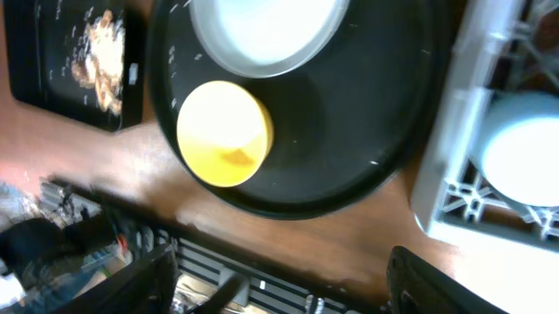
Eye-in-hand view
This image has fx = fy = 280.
From the viewpoint of this photo, point column 302, row 285 is 36.3 cm away.
Out of point column 251, row 236 and point column 198, row 12, closest to the camera is point column 198, row 12.
The camera is separated from point column 519, row 292 by 28.2 cm.
